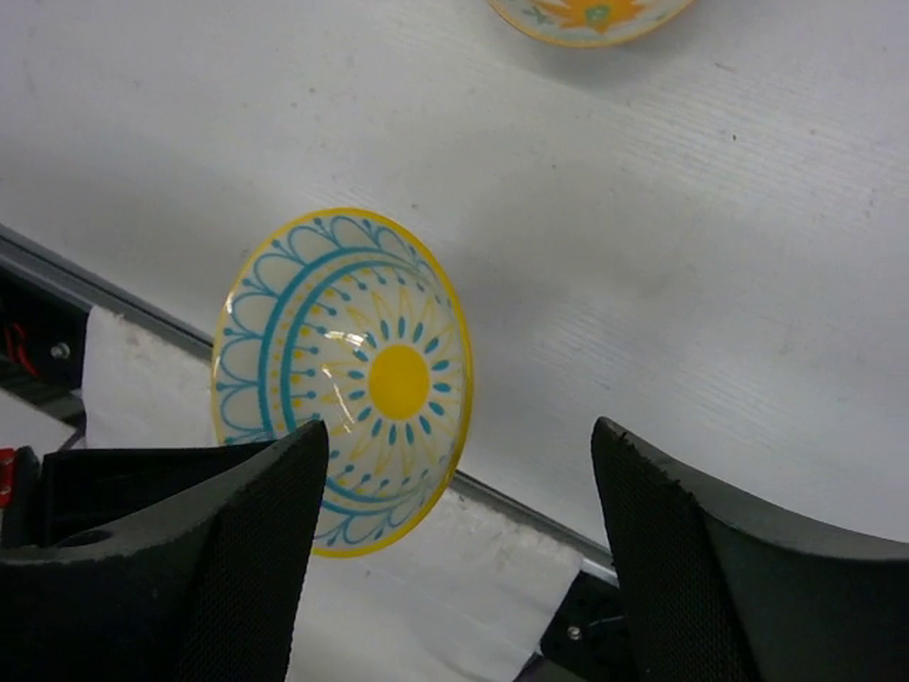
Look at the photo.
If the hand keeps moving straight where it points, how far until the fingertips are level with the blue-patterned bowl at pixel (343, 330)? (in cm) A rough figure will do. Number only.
7
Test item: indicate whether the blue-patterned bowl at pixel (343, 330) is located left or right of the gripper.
left
